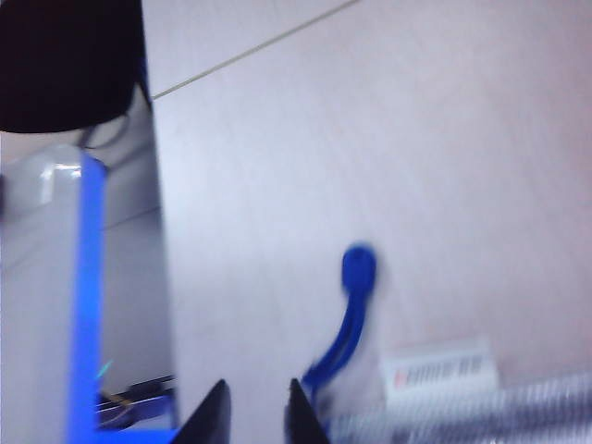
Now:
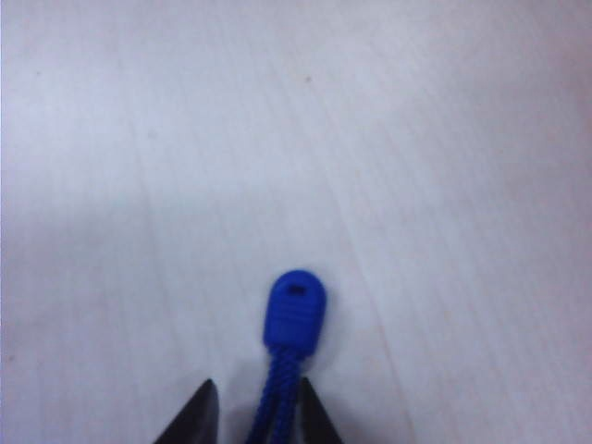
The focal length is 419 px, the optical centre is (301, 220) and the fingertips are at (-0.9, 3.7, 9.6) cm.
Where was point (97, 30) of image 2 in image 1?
[218, 117]
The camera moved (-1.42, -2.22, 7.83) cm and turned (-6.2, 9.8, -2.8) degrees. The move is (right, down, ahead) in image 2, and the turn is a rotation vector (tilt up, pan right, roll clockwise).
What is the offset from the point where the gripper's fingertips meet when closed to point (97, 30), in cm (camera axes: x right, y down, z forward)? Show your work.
In image 1: (218, 117)
Lens distortion: small
With the camera's turn undone = (218, 117) rotated by (6.2, -9.8, 2.8) degrees = (143, 54)
Disparity in x = 143 - 97 = 46 px
Pixels from centre = 143 - 301 = -158 px
Depth = (focal length * move right - pixels from centre * move ahead) / disparity = (419 * (-1.42) - (-158) * 7.83) / 46 = (-594.98 - (-1237.14)) / 46 = 642.16 / 46 = 14.0 cm
Right of the camera = (x - centre x) * depth / focal length = (97 - 301) * 14.0 / 419 = -6.8 cm
Down from the camera = (y - centre y) * depth / focal length = (30 - 220) * 14.0 / 419 = -6.3 cm
Offset = (right, down, depth) - fingertips = (-6.8, -6.3, 14.0) - (-0.9, 3.7, 9.6) = (-5.9, -10.0, 4.4) cm
Would closing now pinch that exact spot? no
